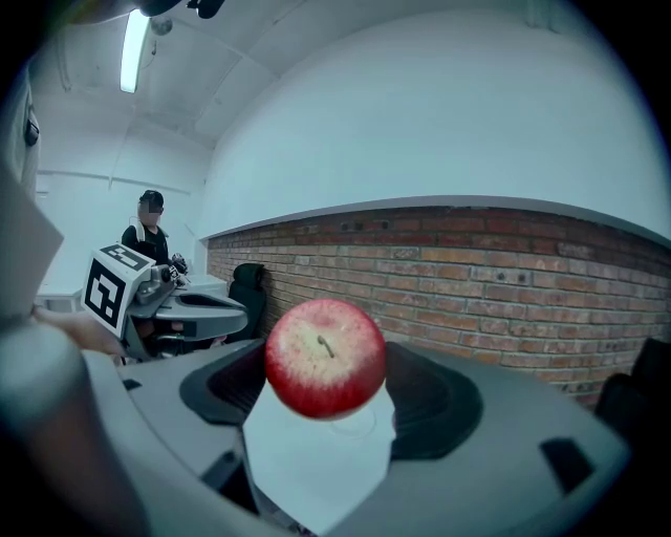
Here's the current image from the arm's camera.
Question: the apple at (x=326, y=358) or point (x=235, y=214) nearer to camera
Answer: The apple at (x=326, y=358)

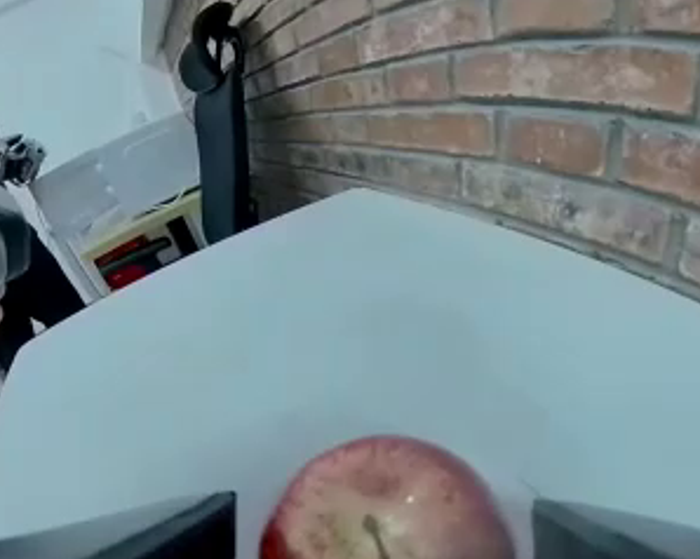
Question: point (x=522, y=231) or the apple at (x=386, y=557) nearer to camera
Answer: The apple at (x=386, y=557)

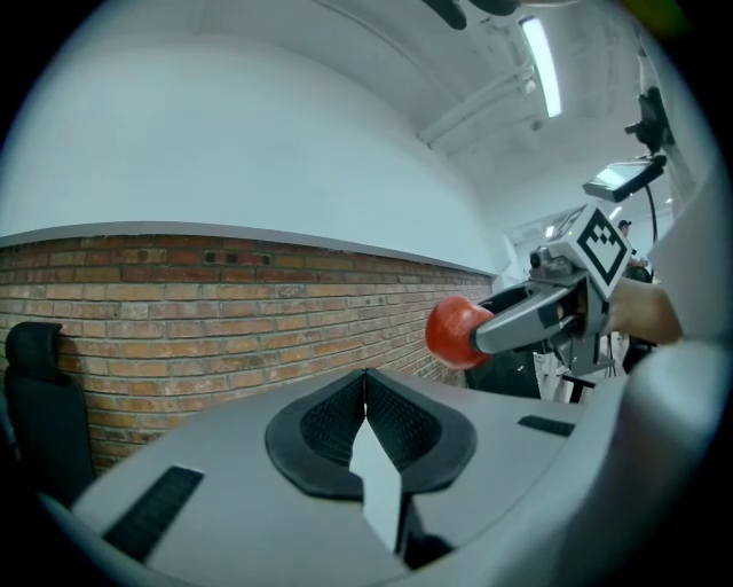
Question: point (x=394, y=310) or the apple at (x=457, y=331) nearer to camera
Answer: The apple at (x=457, y=331)

